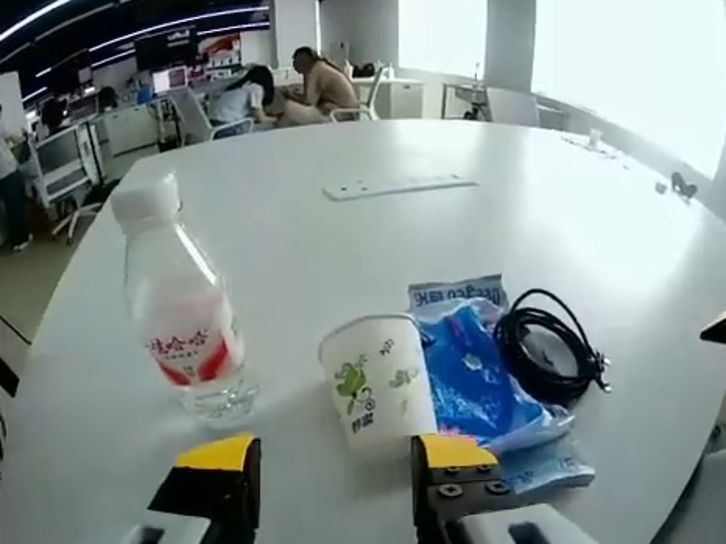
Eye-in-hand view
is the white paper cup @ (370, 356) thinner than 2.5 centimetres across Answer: no
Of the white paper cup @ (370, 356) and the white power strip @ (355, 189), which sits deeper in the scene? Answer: the white power strip
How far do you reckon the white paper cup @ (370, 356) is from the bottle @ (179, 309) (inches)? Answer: about 4.3 inches
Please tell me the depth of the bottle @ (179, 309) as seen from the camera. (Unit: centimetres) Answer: about 14.2 centimetres
